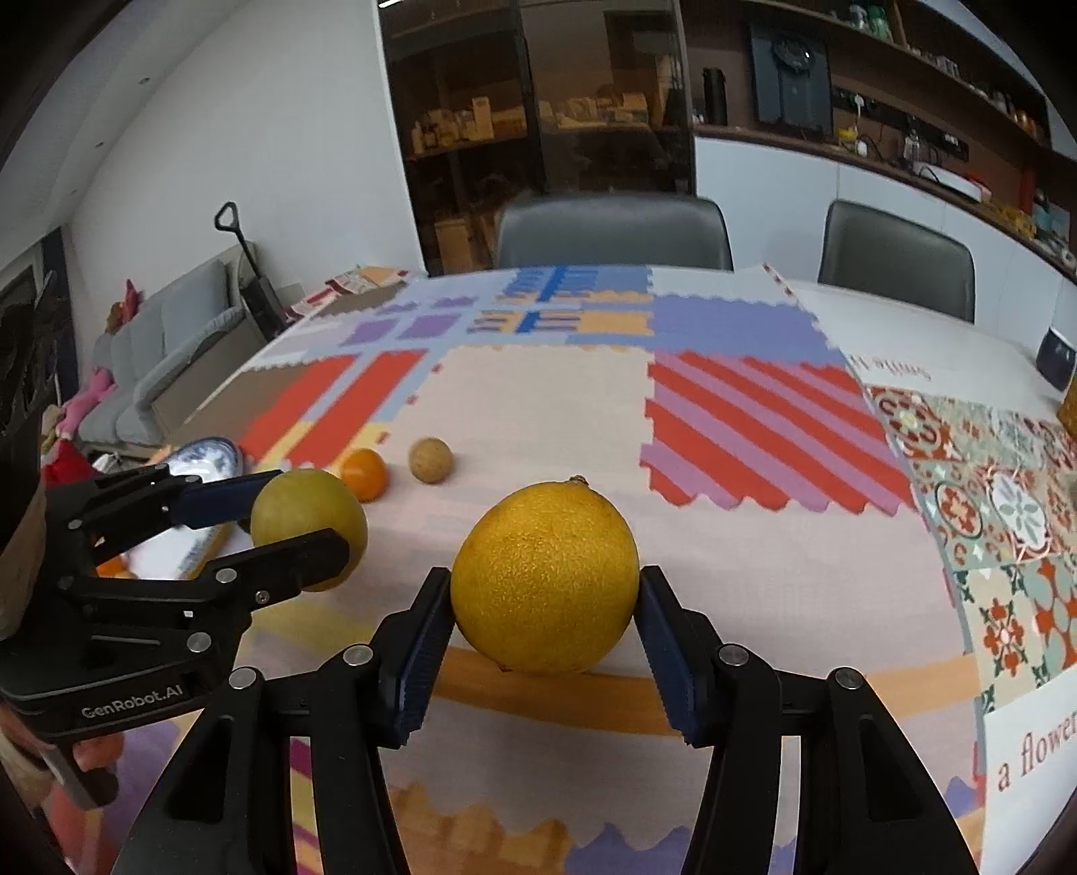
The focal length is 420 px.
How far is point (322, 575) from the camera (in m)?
0.127
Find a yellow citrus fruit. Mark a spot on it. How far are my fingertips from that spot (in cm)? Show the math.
Where the fingertips would meet: at (548, 578), depth ≈ 12.9 cm
Yellow citrus fruit: at (546, 579), depth ≈ 9.4 cm
Forward = object depth - fingertip depth = 9.4 - 12.9 = -3.5 cm
Right of the fingertips ≈ -0.1 cm
Down from the fingertips ≈ -1.0 cm
Straight-line distance = sqrt(forward^2 + right^2 + down^2) = sqrt((-3.5)^2 + (-0.1)^2 + (-1.0)^2) = 3.6 cm
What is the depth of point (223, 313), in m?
1.516
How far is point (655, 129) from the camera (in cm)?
83.7
